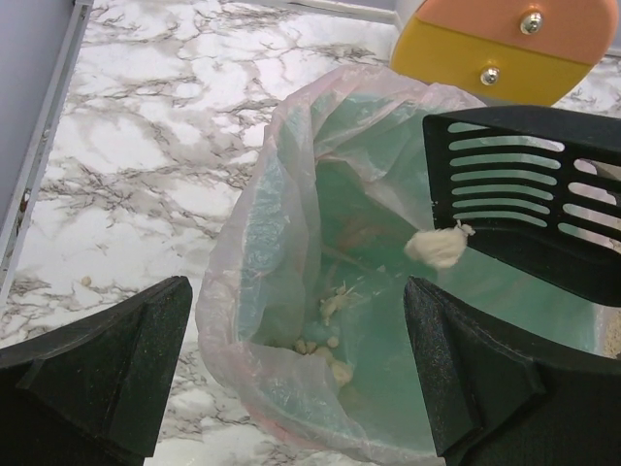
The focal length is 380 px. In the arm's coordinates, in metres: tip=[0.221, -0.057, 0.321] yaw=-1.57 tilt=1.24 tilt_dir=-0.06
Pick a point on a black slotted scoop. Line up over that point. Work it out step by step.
Black slotted scoop: pixel (509, 188)
Spot straight below the gripper: (279, 319)
Gap right in the picture ≈ 0.120 m
Gap up in the picture ≈ 0.064 m
Picture right, in the arm's axes = (cos(yaw), sin(yaw)) = (cos(-1.57), sin(-1.57)) = (0.001, -1.000)
Picture up, in the arm's axes = (-sin(yaw), cos(yaw)) = (1.000, 0.001)
Move = gap right × picture right + gap up × picture up = 0.120 × (0.001, -1.000) + 0.064 × (1.000, 0.001) = (0.064, -0.120) m
Target = tip + move = (0.221, -0.057) + (0.064, -0.120) = (0.285, -0.177) m
Distance to move = √(0.064² + (-0.120)²) = 0.136 m
Lined up to begin with (within 0.02 m)? 0.136 ≥ 0.02, so no
